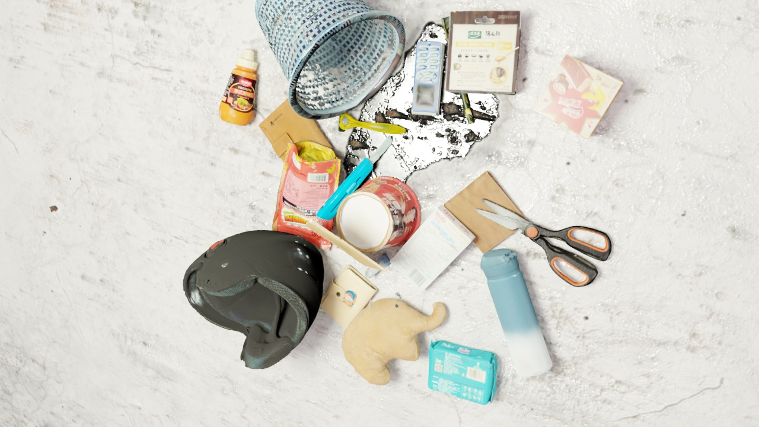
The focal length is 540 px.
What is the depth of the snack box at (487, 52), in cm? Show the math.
Edge pixels: (482, 11), (482, 93)
True size across the line of sight ≈ 13.3 cm
Size in the image = 93 - 11 = 82 px
Distance from the camera = focal length · true size / size in the image = 540 · 13.3 / 82 = 87.6 cm
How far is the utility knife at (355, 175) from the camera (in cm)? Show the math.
Edge pixels: (389, 136), (322, 219)
True size across the line of sight ≈ 20.0 cm
Size in the image = √((389 - 322)² + (219 - 136)²) = 107 px
Distance from the camera = focal length · true size / size in the image = 540 · 20.0 / 107 = 100.9 cm
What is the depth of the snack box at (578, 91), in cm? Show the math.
Edge pixels: (594, 67), (561, 126)
True size across the line of sight ≈ 10.3 cm
Size in the image = √((594 - 561)² + (126 - 67)²) = 68 px
Distance from the camera = focal length · true size / size in the image = 540 · 10.3 / 68 = 81.8 cm
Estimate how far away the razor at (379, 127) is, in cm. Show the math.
Edge pixels: (338, 125), (406, 129)
True size across the line of sight ≈ 12.5 cm
Size in the image = √((406 - 338)² + (129 - 125)²) = 68 px
Distance from the camera = focal length · true size / size in the image = 540 · 12.5 / 68 = 99.3 cm
